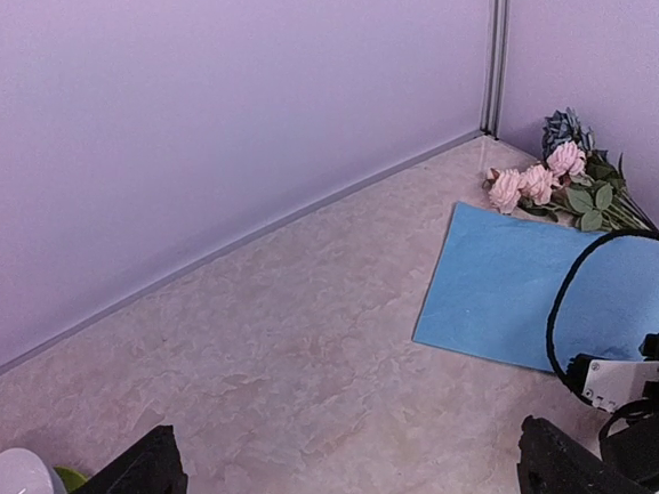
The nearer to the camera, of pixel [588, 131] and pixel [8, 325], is pixel [8, 325].
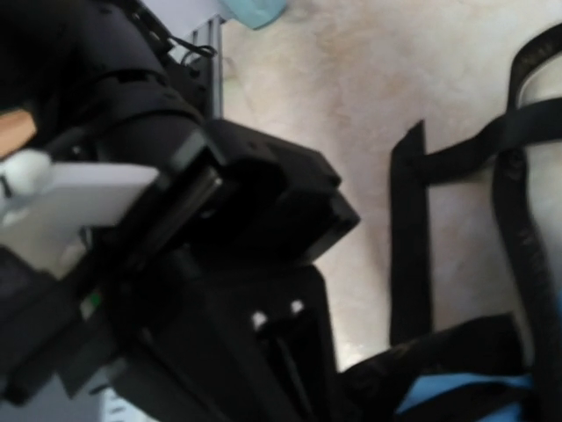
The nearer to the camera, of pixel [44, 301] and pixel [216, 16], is pixel [44, 301].
